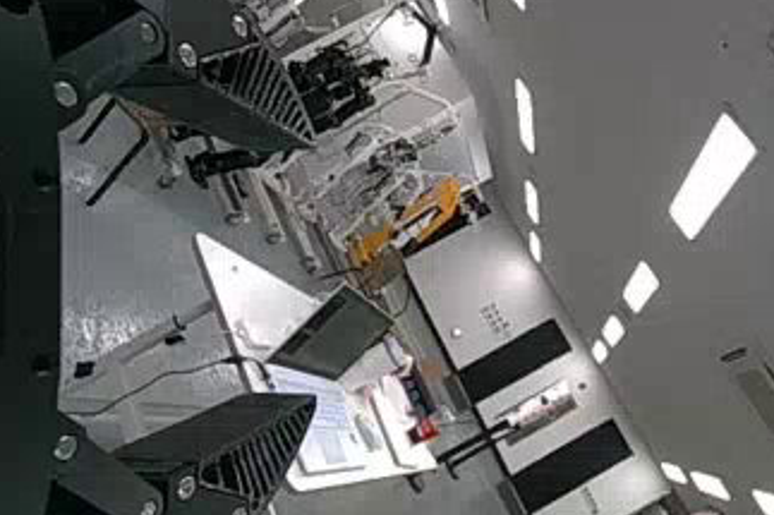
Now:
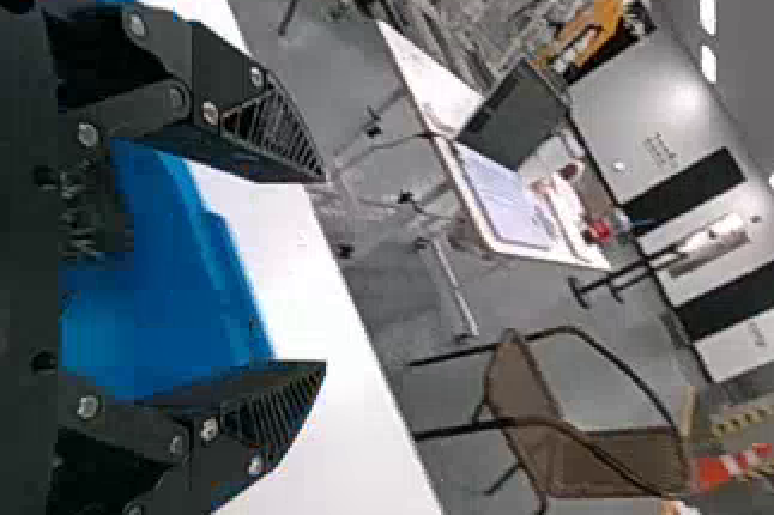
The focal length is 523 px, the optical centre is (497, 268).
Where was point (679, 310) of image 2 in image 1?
[516, 479]
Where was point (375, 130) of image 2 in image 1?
[177, 338]
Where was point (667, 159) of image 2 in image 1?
[501, 327]
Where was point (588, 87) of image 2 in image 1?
[429, 258]
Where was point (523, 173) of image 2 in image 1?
[346, 381]
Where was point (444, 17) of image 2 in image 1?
[288, 191]
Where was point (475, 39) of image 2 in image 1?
[319, 211]
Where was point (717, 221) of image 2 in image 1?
[548, 388]
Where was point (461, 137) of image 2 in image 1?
[274, 358]
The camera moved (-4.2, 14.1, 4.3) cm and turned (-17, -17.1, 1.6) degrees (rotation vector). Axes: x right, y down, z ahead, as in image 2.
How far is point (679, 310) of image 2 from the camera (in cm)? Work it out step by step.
Same point in image 1: (516, 479)
Lens distortion: small
Without the rotation = (516, 479) rotated by (17, 17.1, -1.6) degrees = (676, 317)
Disparity in y = 317 - 310 = 7 px, too small to triangulate
Depth ≈ 888.6 cm
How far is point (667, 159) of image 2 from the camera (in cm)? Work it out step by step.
Same point in image 1: (501, 327)
Lens distortion: small
Without the rotation = (501, 327) rotated by (17, 17.1, -1.6) degrees = (664, 166)
Disparity in y = 166 - 159 = 7 px, too small to triangulate
Depth ≈ 838.0 cm
